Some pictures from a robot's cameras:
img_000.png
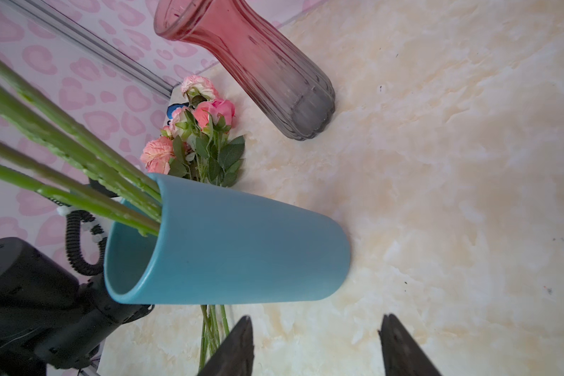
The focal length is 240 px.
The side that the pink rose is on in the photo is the left.
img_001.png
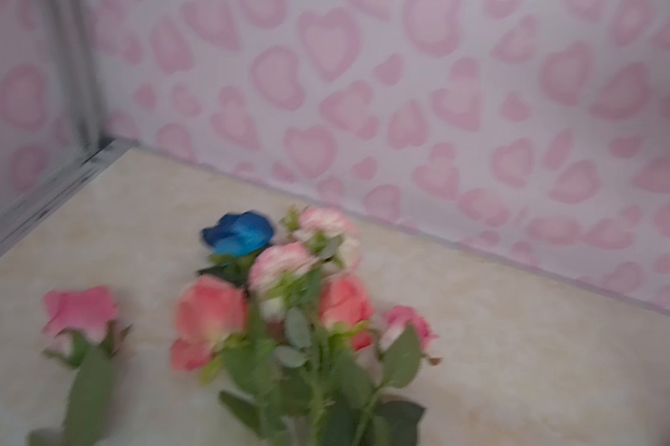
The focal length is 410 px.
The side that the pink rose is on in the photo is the left.
